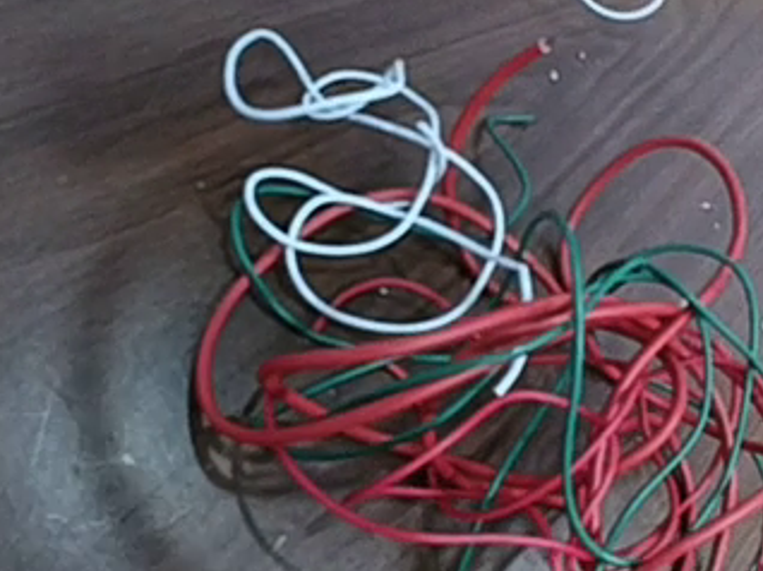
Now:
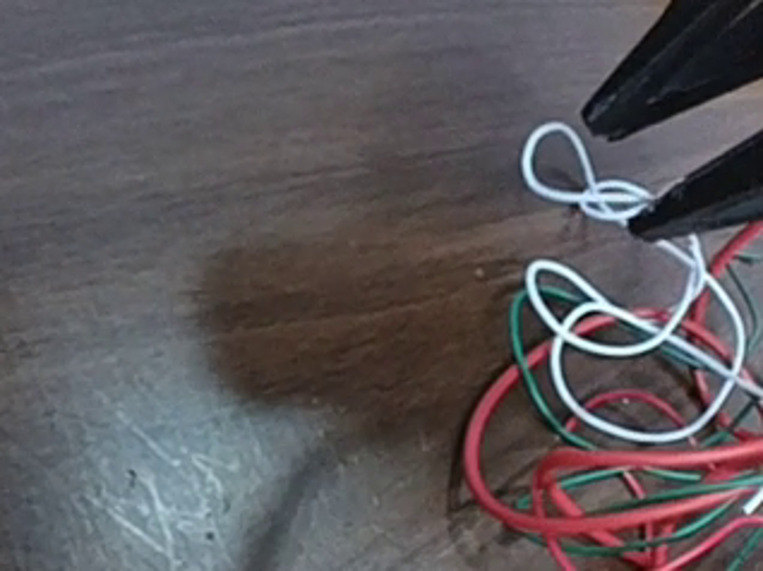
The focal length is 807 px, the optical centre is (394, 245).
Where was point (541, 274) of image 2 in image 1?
[261, 181]
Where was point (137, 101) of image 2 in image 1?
out of view
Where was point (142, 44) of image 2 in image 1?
out of view
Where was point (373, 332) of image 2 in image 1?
[88, 266]
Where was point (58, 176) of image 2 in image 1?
out of view
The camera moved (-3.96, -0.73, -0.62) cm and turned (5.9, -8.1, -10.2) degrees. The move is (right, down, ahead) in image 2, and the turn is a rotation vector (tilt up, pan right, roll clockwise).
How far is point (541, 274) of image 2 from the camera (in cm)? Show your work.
Match in image 1: (261, 181)
Lens distortion: small
With the camera's turn undone = (261, 181) rotated by (-5.9, 8.1, 10.2) degrees = (382, 252)
Disparity in x = 382 - 541 = -159 px
Pixels from centre = 382 - 394 = -12 px
Depth = (focal length * move right - pixels from centre * move ahead) / disparity = (807 * (-3.96) - (-12) * (-0.62)) / (-159) = (-3195.72 - 7.44) / (-159) = -3203.16 / (-159) = 20.1 cm
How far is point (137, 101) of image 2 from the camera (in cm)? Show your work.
Match in image 1: out of view, so can't triangulate
Depth: about 18.3 cm
